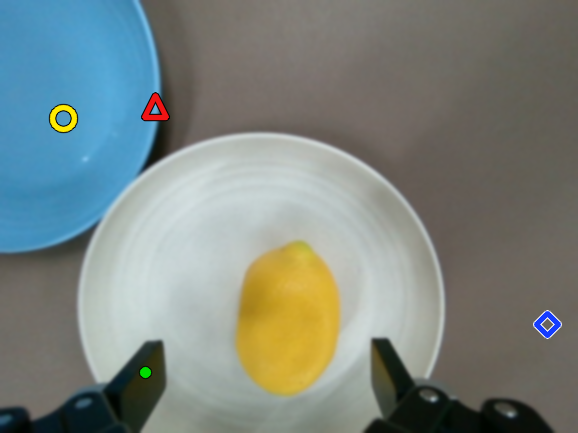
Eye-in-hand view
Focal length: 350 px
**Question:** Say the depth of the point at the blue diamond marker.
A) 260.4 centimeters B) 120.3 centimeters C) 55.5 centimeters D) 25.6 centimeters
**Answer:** D)

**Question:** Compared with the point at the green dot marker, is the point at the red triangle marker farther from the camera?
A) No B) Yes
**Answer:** B)

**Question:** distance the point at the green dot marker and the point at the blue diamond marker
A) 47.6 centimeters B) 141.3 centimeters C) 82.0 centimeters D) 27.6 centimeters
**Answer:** D)

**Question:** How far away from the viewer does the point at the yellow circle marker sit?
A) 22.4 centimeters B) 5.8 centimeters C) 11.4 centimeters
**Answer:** A)

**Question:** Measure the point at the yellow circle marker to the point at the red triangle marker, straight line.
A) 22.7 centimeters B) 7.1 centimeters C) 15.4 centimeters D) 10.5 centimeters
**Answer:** B)

